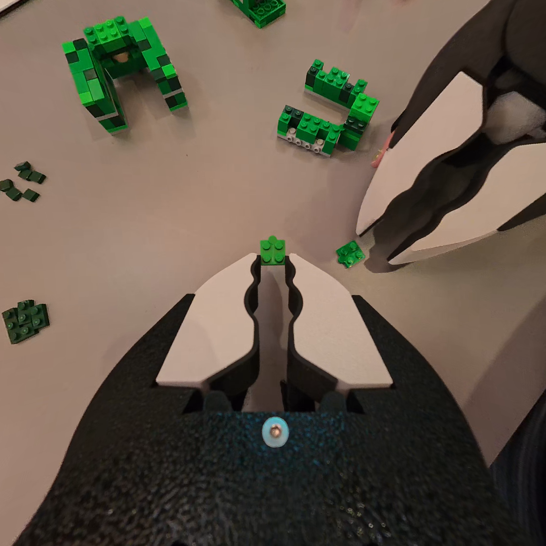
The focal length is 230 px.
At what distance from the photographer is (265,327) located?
0.165 meters

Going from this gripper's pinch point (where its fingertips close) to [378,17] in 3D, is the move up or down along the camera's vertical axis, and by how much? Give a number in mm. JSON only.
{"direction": "up", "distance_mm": 239}

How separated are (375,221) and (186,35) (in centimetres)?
24.6

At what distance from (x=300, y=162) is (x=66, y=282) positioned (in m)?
0.201

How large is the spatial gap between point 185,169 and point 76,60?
0.319 feet

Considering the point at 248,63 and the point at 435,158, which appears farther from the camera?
the point at 248,63

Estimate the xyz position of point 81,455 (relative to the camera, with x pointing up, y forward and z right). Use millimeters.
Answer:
(-39, 49, -41)

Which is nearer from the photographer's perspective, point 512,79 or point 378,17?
point 512,79

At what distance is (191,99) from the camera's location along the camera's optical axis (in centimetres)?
20.0

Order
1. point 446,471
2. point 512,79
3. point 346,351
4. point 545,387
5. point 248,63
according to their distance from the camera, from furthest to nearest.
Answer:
1. point 248,63
2. point 545,387
3. point 512,79
4. point 346,351
5. point 446,471

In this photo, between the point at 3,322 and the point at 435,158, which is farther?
the point at 3,322

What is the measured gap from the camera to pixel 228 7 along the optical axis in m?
0.220

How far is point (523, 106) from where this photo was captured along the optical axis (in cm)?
11.5

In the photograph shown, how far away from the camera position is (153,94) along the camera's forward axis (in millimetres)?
200

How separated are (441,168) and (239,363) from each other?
0.226 metres

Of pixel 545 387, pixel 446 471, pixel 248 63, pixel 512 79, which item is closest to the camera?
pixel 446 471

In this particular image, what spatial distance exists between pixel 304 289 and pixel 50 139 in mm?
247

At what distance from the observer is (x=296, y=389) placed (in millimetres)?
157

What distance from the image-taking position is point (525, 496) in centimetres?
15.3

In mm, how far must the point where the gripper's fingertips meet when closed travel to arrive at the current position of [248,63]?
194

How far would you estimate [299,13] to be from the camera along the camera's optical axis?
8.70 inches

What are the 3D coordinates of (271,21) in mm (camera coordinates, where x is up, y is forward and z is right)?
(239, 218, -1)

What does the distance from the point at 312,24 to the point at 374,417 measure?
31.7cm

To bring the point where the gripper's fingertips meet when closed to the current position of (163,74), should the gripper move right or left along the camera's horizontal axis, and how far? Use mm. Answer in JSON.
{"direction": "left", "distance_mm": 79}

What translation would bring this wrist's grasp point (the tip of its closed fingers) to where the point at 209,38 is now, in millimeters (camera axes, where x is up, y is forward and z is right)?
(209, 69, -59)

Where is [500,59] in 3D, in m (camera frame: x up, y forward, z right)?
(0.100, 0.107, 0.106)

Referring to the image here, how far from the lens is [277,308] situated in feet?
0.550
